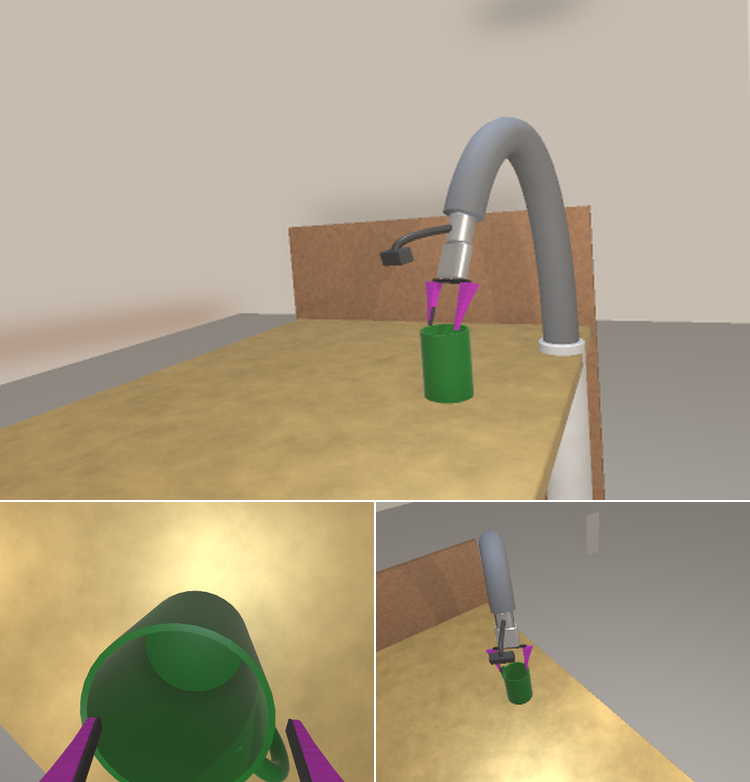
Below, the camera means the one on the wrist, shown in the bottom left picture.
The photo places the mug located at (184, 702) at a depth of 0.216 m.
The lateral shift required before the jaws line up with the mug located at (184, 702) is 0.008 m to the left.
